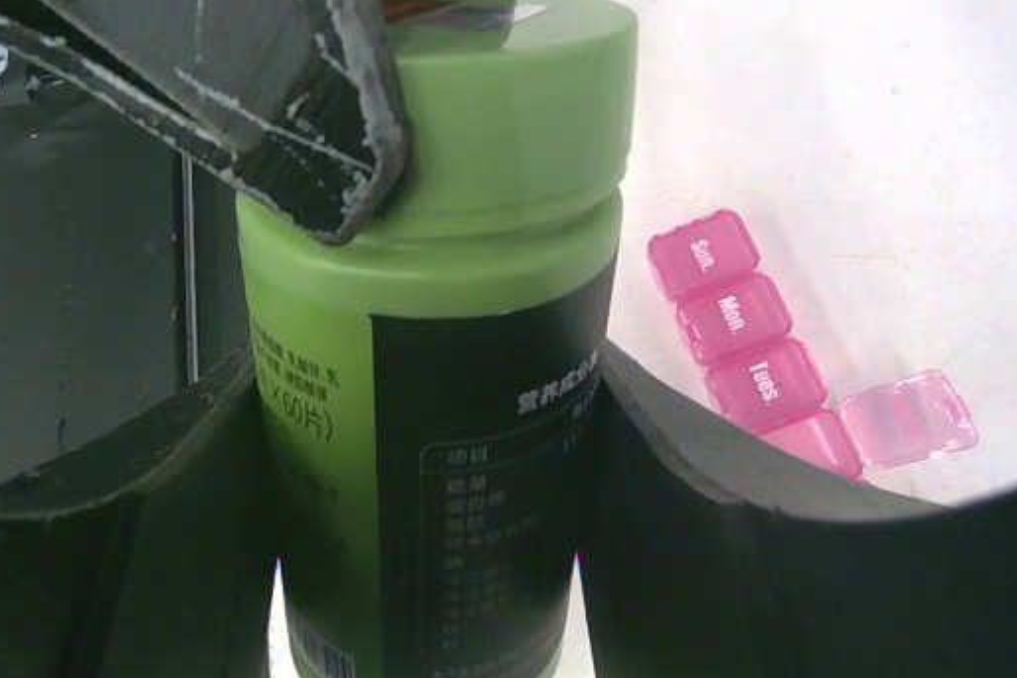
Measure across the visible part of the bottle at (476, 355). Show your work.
True span ≈ 4.6 cm
Opposite edges: (252, 332), (601, 368)
Apparent span = √((601 - 252)² + (368 - 332)²) = 351 px
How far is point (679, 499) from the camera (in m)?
0.077
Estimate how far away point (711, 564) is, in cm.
6.8
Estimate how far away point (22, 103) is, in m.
0.416
